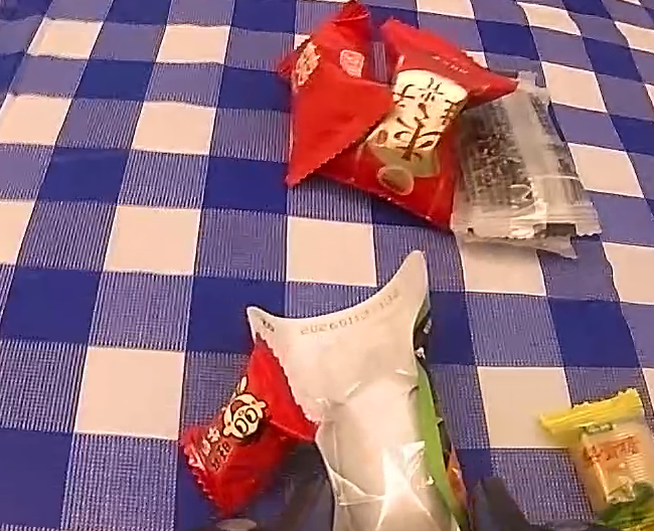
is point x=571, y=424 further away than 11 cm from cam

yes

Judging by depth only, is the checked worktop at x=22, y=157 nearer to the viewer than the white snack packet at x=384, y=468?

no

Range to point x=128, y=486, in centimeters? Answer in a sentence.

The z-distance from the camera to point x=128, y=486 is 18.0 cm.

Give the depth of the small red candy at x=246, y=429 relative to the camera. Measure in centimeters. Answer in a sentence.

The range from the camera to the small red candy at x=246, y=429 is 16.7 cm.

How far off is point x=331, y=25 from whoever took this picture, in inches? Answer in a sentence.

The z-distance from the camera to point x=331, y=25 is 10.4 in.

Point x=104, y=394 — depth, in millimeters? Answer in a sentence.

The z-distance from the camera to point x=104, y=394 is 196 mm.

